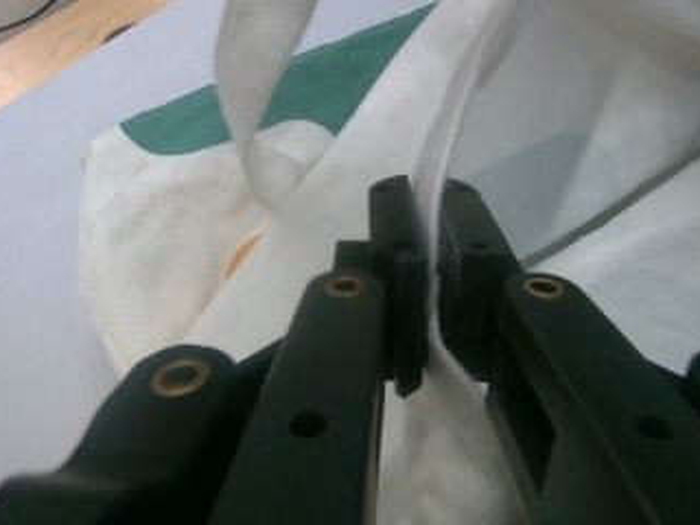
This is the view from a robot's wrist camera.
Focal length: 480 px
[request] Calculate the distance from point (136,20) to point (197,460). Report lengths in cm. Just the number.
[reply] 43.0
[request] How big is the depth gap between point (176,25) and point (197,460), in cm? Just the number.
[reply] 30.3
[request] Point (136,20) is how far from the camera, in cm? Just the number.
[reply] 39.3
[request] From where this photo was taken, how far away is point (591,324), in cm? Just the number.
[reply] 6.8
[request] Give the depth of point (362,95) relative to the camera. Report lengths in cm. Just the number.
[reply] 24.5
